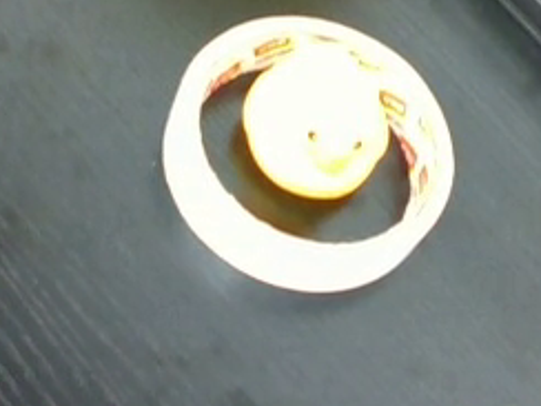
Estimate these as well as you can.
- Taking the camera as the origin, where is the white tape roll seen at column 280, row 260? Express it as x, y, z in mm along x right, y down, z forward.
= (4, 25, 421)
